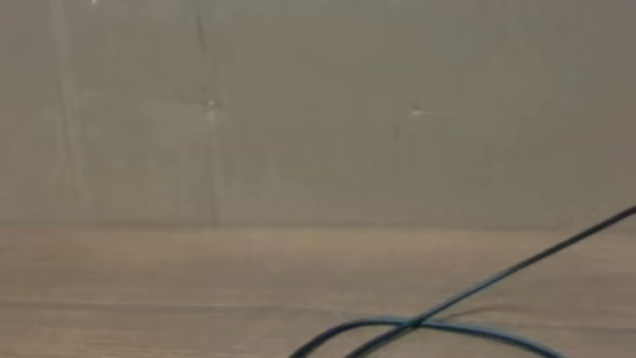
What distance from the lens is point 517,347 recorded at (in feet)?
1.449

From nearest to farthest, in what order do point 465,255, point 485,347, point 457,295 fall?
point 485,347 → point 457,295 → point 465,255

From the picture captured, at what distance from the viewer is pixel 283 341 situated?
0.457 meters

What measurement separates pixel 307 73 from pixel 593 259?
0.981ft

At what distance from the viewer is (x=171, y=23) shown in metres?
0.603

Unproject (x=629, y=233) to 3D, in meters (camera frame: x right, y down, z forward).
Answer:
(0.286, 0.051, 0.608)

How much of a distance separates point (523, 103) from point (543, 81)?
0.024 metres

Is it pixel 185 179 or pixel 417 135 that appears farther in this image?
pixel 185 179

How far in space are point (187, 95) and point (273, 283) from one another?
20.7cm

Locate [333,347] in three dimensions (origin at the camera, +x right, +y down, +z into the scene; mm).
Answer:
(10, 118, 446)

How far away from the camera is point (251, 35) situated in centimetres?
59.9

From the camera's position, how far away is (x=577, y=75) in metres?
0.579

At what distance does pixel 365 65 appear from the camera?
59.6cm

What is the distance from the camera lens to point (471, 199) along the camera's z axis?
0.623 meters

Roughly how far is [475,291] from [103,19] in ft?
1.351

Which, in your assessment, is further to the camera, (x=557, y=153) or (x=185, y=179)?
(x=185, y=179)

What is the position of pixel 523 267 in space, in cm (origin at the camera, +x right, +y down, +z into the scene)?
(17.0, 7.4, 54.2)

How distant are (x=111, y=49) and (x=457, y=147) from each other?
336mm

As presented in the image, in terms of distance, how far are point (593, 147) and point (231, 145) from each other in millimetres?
332

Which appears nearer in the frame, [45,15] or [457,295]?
[457,295]

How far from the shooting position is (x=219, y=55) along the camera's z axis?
607 millimetres

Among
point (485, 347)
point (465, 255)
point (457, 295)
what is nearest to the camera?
point (485, 347)

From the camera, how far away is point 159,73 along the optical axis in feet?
2.030
